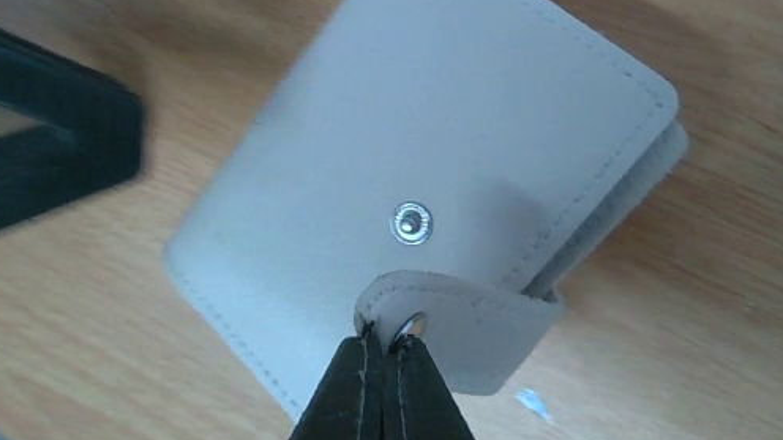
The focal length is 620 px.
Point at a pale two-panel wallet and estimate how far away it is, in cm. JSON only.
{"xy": [457, 141], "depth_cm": 12.9}
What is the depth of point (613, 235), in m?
0.141
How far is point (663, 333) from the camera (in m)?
0.139
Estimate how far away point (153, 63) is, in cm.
17.1
